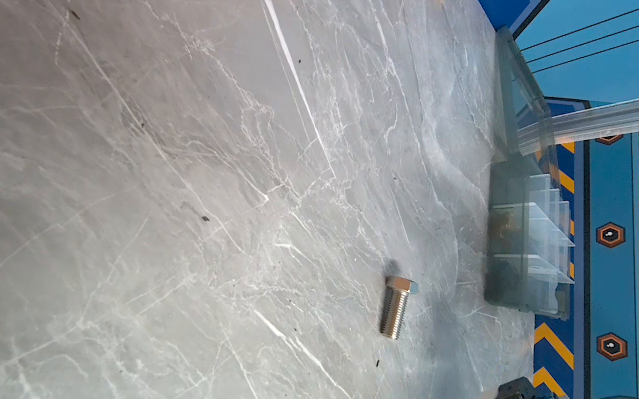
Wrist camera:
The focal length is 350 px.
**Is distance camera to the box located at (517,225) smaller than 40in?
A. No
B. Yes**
B.

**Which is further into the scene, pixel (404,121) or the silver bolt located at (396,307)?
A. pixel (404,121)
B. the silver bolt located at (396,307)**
A.

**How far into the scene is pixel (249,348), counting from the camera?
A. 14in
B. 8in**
B.

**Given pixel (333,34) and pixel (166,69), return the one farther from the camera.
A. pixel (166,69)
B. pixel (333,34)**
B.

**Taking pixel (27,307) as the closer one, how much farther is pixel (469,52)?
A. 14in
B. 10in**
A.

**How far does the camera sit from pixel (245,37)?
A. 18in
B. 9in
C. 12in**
B.

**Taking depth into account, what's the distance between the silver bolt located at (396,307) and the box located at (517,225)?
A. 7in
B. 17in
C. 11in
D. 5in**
C.

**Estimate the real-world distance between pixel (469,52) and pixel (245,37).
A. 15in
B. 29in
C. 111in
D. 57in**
A.

